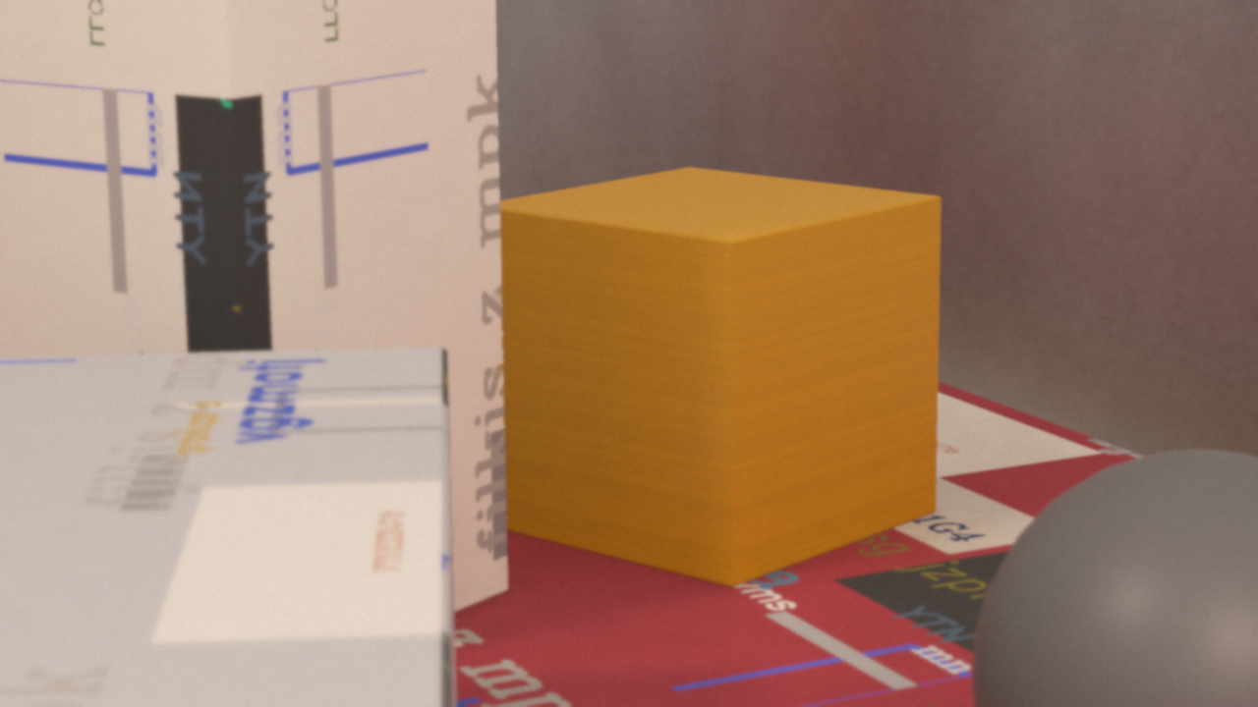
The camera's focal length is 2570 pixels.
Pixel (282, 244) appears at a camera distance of 40 centimetres.
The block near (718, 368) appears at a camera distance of 45 centimetres.
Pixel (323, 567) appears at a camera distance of 27 centimetres.
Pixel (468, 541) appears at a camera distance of 44 centimetres.
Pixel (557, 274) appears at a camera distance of 47 centimetres.
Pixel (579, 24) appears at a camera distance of 90 centimetres.
